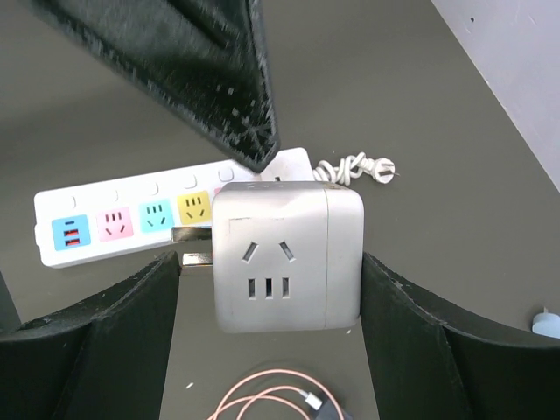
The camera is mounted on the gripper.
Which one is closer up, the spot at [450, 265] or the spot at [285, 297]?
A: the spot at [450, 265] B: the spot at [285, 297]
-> B
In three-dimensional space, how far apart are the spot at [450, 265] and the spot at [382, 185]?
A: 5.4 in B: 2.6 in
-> A
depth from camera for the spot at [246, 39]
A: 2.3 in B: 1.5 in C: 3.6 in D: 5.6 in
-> C
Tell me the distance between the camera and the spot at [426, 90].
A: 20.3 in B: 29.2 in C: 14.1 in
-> A
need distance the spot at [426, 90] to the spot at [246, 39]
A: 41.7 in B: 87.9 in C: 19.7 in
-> C
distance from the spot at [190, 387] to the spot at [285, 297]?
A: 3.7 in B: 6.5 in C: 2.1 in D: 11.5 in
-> D
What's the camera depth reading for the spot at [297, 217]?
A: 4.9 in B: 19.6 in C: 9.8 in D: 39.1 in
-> A
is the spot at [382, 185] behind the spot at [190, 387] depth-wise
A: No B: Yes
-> B
